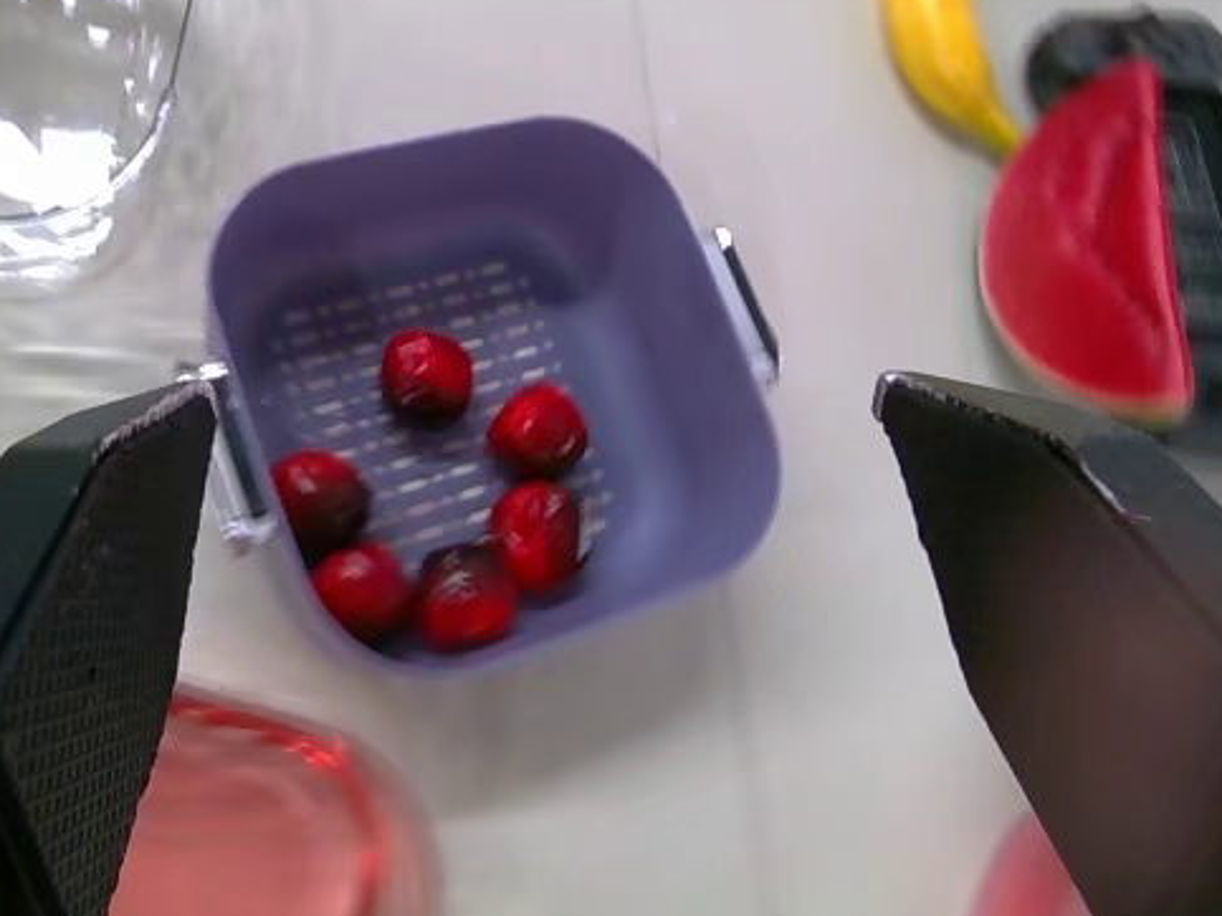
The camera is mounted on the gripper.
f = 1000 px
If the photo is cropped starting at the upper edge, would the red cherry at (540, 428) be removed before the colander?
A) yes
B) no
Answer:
B) no
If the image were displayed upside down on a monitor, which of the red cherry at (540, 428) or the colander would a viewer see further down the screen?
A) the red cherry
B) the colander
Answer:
B) the colander
